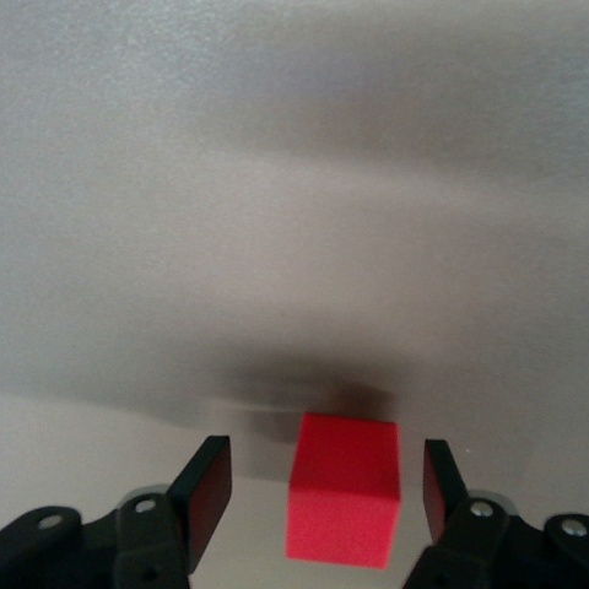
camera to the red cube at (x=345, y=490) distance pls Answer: 140 mm, roughly.
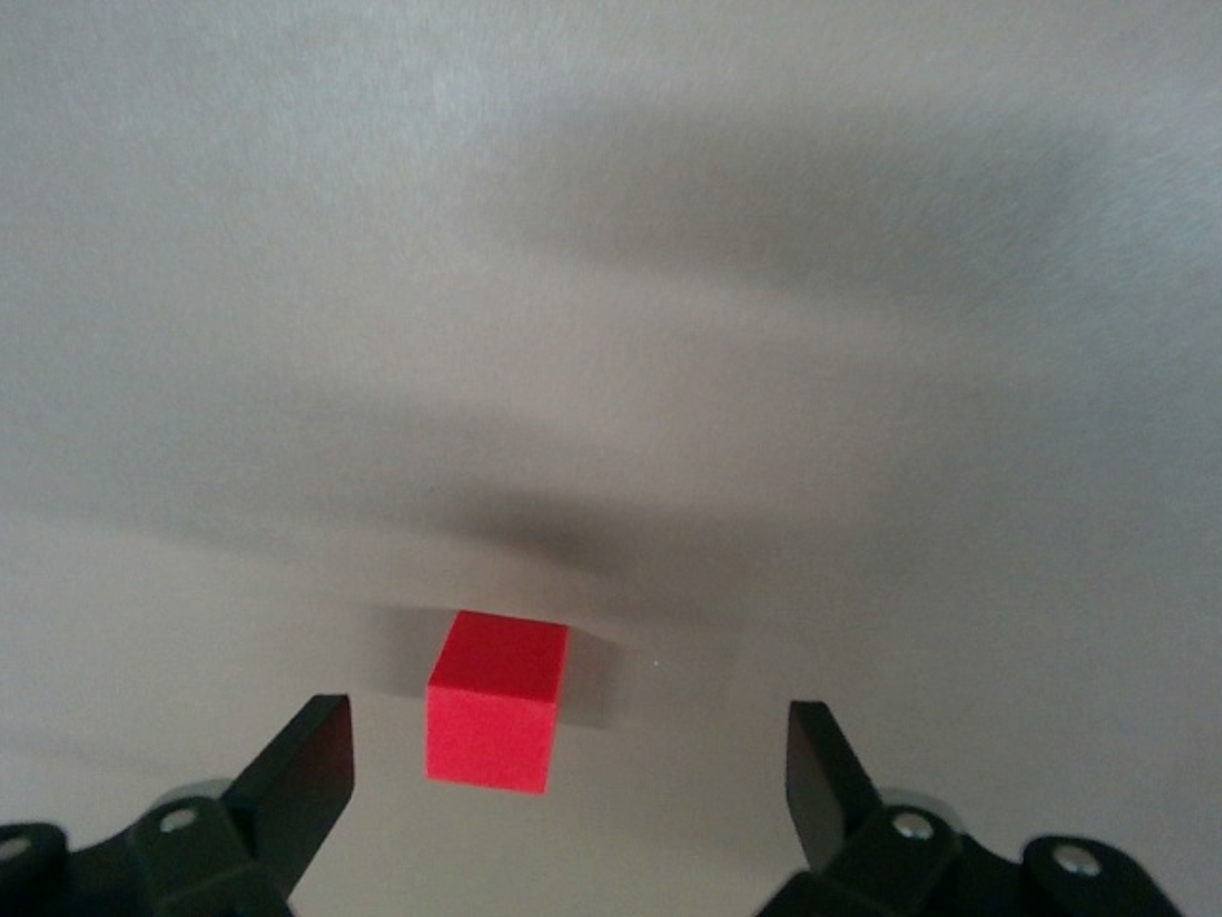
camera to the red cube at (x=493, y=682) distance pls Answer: 195 mm, roughly.
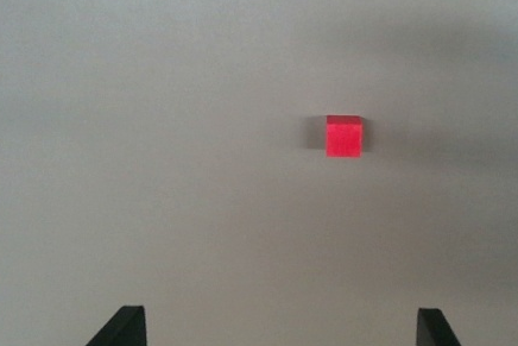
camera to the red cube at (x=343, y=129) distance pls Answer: 451 mm, roughly.
